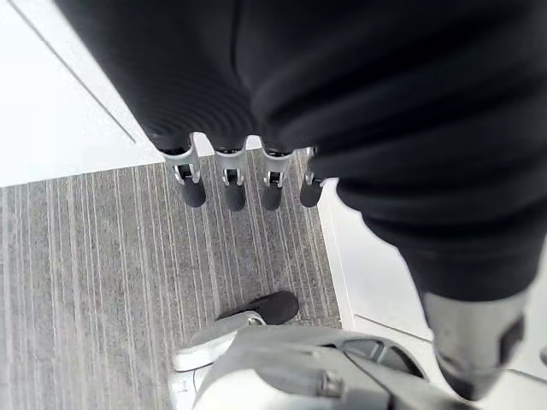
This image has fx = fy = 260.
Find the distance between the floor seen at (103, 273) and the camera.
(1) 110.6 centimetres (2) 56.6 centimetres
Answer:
2
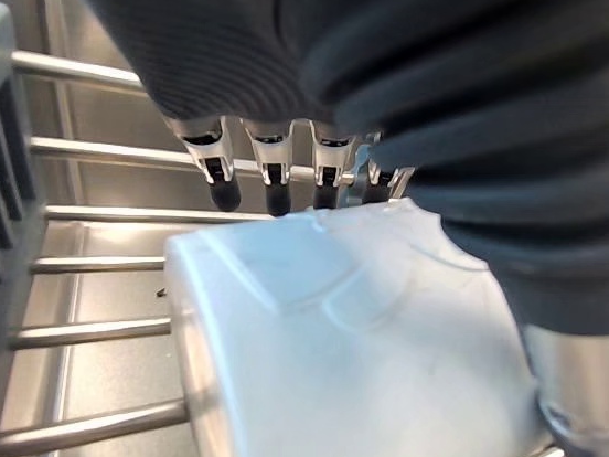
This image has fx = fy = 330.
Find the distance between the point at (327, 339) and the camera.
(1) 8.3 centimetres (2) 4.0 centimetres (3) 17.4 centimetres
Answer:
1
